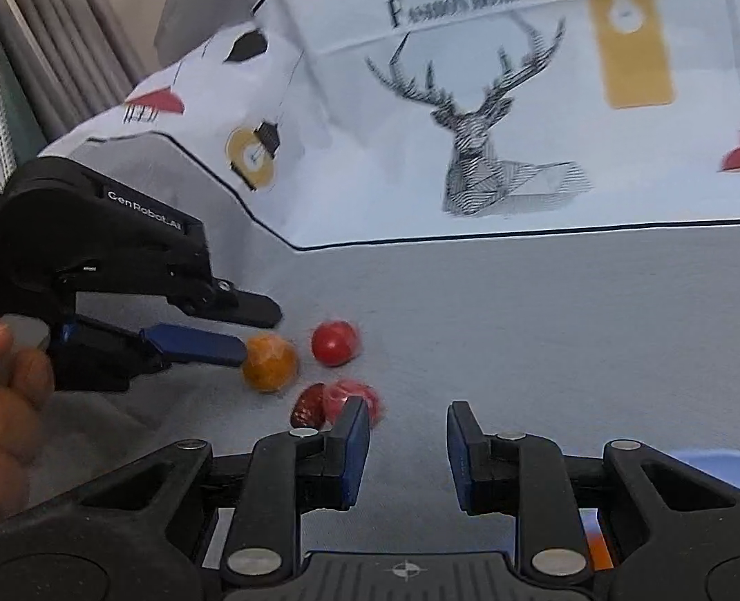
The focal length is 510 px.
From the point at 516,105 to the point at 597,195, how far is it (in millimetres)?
117

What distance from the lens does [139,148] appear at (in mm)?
377

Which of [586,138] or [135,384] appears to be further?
[586,138]

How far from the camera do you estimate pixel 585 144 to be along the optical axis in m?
0.388

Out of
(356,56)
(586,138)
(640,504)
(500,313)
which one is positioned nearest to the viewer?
(640,504)

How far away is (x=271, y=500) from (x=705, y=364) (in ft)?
0.837

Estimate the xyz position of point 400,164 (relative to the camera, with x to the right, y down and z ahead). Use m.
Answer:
(0.028, -0.128, 0.476)

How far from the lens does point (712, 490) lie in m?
0.065

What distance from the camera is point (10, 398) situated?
0.453ft

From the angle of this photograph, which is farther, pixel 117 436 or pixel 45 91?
pixel 45 91

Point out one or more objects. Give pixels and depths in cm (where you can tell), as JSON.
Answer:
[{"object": "date", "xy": [309, 405], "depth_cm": 30.3}, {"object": "tomato", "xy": [336, 343], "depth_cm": 33.0}, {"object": "wrapped fruit", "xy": [342, 392]}, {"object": "orange fruit", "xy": [598, 550]}]

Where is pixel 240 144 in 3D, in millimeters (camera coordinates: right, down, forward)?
(-117, -138, 436)

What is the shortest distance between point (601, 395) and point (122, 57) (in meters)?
0.962

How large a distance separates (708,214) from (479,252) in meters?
0.176

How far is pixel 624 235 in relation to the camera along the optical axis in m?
0.328

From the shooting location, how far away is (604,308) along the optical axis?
29.3 cm

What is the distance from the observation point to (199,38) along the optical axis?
0.623 meters

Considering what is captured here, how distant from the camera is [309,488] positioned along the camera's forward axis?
0.096m
